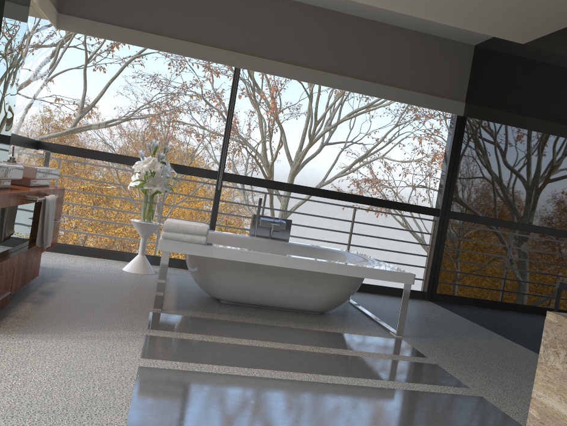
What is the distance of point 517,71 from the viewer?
525cm

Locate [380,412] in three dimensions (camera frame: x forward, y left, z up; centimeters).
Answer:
(254, -46, -94)

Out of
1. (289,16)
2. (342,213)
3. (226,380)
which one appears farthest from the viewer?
(342,213)

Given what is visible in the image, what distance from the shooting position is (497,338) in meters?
4.70

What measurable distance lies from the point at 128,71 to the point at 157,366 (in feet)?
18.9

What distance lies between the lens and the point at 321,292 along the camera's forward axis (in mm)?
4301

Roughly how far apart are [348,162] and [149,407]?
19.7 feet

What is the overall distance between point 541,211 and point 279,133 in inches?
154

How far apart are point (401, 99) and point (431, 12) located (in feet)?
4.23

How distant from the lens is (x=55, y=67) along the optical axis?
54.5ft

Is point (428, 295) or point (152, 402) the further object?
point (428, 295)

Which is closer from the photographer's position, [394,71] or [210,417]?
[210,417]

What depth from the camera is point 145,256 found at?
5.17 meters

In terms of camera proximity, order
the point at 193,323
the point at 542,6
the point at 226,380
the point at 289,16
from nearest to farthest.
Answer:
1. the point at 226,380
2. the point at 193,323
3. the point at 542,6
4. the point at 289,16

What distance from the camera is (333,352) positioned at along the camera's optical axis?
11.2 feet

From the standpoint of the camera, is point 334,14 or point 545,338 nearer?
point 545,338

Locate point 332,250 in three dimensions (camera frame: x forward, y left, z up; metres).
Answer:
(5.18, -0.47, -0.37)

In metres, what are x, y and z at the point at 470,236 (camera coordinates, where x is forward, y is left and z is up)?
(5.62, -1.97, -0.25)

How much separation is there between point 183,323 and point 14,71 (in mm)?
2428

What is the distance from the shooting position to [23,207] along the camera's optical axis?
3.54 m

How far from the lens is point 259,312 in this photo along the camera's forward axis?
14.0 feet

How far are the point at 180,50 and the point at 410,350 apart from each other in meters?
3.70

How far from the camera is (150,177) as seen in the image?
4986 mm
